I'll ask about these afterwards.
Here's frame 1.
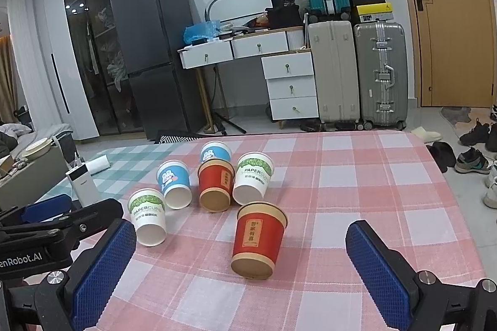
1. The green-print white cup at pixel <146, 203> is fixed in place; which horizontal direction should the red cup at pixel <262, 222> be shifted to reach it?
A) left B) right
A
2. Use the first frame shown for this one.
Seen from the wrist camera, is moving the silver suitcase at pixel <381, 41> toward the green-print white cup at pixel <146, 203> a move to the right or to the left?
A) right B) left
B
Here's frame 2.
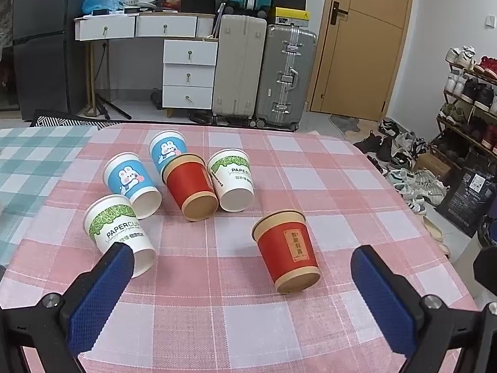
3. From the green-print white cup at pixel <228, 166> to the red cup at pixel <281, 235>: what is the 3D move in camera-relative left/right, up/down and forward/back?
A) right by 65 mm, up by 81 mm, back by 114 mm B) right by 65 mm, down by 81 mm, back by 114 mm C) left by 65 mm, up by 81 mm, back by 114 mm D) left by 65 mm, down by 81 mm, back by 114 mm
B
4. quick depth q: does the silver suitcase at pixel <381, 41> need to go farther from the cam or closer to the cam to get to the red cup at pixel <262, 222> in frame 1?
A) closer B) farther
A
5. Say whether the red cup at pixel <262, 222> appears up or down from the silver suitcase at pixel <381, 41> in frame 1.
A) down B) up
A
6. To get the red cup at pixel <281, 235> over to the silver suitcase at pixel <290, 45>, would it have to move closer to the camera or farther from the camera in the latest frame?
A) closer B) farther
B
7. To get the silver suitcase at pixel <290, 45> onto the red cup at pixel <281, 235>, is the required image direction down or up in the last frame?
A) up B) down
B
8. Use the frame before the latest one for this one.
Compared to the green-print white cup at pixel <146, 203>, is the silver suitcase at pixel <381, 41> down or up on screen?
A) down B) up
B
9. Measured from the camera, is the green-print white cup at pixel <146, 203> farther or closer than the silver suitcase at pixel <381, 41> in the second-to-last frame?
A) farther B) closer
B
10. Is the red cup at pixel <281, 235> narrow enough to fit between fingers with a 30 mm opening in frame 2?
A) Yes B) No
B
